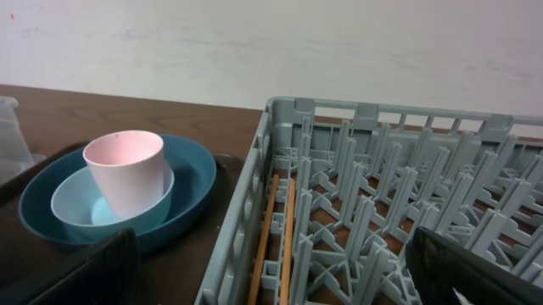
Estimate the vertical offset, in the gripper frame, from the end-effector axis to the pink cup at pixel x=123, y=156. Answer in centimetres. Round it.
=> 6 down
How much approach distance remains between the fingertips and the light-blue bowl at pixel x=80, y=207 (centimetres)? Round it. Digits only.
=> 18
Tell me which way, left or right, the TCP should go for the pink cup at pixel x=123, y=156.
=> left
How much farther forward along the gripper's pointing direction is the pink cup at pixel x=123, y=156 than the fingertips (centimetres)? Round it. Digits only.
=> 21
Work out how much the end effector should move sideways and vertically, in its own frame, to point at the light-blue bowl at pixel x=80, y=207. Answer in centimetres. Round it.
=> 21 to the left / 11 down
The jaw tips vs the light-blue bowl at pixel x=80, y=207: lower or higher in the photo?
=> lower
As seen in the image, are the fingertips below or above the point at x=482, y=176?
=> below
